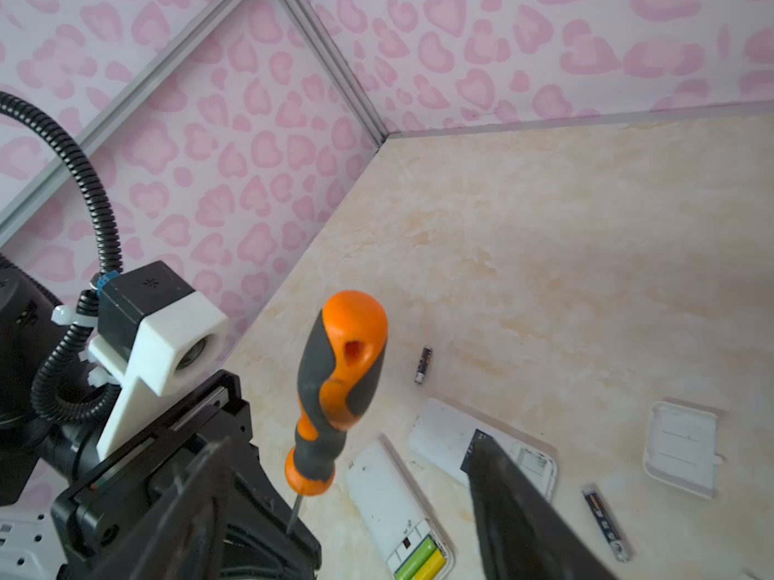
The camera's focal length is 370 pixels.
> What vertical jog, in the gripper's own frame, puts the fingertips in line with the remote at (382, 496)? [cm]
27.8 down
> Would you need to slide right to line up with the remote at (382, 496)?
yes
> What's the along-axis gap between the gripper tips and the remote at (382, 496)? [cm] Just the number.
16.0
